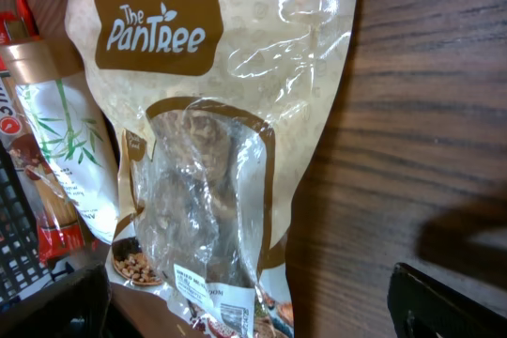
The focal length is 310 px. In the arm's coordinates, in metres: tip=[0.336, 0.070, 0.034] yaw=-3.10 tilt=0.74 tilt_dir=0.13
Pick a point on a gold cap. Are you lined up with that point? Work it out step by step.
Gold cap: at (41, 60)
Spot straight below the gripper: (323, 214)
Error right in the image ≈ -0.197 m
Error up in the image ≈ 0.044 m
Image right, in the arm's axes = (cos(yaw), sin(yaw)) = (cos(-3.10), sin(-3.10)) = (-0.999, -0.042)
Image up, in the arm's axes = (-sin(yaw), cos(yaw)) = (0.042, -0.999)
Move = error right × image right + error up × image up = -0.197 × (-0.999, -0.042) + 0.044 × (0.042, -0.999) = (0.199, -0.036) m
New position = tip + move = (0.336, 0.070) + (0.199, -0.036) = (0.535, 0.034) m
Distance to move = √(0.199² + (-0.036)²) = 0.202 m
Lined up (within 0.02 m)? 0.202 ≥ 0.02, so no
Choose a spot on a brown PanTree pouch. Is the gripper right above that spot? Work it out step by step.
Brown PanTree pouch: at (213, 71)
Spot straight below the gripper: (323, 214)
Error right in the image ≈ -0.040 m
Error up in the image ≈ 0.054 m
Image right, in the arm's axes = (cos(yaw), sin(yaw)) = (cos(-3.10), sin(-3.10)) = (-0.999, -0.042)
Image up, in the arm's axes = (-sin(yaw), cos(yaw)) = (0.042, -0.999)
Move = error right × image right + error up × image up = -0.040 × (-0.999, -0.042) + 0.054 × (0.042, -0.999) = (0.042, -0.052) m
New position = tip + move = (0.336, 0.070) + (0.042, -0.052) = (0.378, 0.018) m
Distance to move = √(0.042² + (-0.052)²) = 0.067 m
Lined up (within 0.02 m)? 0.067 ≥ 0.02, so no
